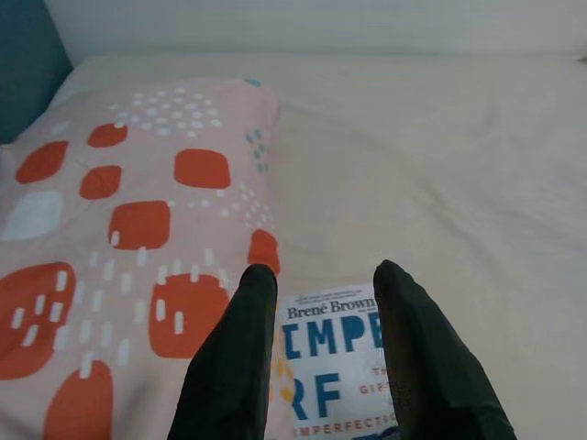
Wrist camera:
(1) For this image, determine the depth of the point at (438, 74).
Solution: ~32.4 inches.
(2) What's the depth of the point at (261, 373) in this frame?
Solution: ~2.7 inches.
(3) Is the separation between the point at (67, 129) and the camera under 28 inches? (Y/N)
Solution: Y.
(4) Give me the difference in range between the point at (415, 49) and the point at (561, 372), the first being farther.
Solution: ~19.4 inches.
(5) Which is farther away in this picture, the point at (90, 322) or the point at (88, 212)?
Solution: The point at (88, 212).
